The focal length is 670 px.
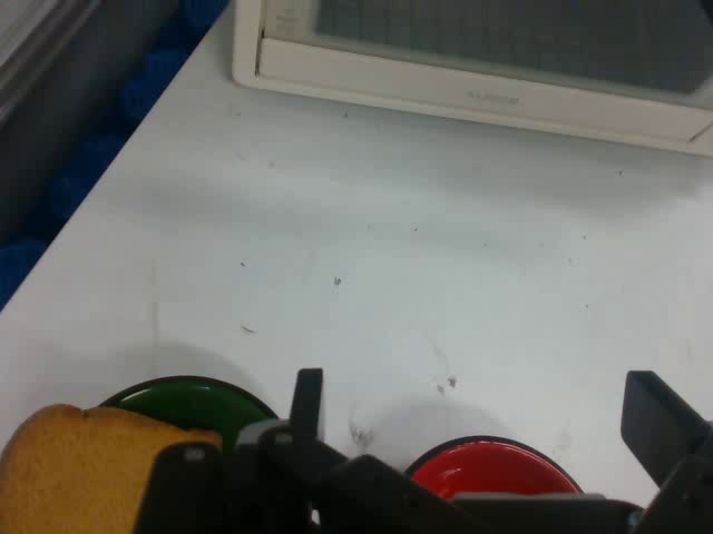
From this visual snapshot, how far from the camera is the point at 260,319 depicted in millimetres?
518

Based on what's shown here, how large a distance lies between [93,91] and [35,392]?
435 millimetres

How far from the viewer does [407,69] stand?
1.800 feet

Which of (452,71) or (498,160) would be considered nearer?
(452,71)

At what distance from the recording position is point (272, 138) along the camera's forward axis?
0.587m

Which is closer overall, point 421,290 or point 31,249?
point 421,290

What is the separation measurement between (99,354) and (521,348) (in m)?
0.325

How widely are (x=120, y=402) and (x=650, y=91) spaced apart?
0.493m

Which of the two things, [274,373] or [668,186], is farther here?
[668,186]

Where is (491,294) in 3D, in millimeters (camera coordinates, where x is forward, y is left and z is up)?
(566, -113, -24)

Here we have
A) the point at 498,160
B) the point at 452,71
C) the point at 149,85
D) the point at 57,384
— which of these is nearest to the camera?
the point at 57,384

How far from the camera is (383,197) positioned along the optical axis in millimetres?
584

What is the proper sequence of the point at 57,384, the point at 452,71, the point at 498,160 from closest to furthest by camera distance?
the point at 57,384 < the point at 452,71 < the point at 498,160

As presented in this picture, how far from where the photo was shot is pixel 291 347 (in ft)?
1.687

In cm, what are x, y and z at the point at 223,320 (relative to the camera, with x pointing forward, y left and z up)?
(51.2, 10.2, -4.2)

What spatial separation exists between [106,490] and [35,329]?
164mm

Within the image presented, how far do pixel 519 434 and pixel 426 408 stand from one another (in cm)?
7.5

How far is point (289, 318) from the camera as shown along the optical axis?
523 millimetres

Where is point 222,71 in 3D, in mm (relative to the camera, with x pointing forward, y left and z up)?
(606, 121, 174)

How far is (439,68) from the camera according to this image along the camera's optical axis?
54.8 centimetres

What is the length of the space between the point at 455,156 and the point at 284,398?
273 mm

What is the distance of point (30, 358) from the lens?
475 millimetres

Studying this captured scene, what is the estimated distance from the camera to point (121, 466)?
1.244 ft
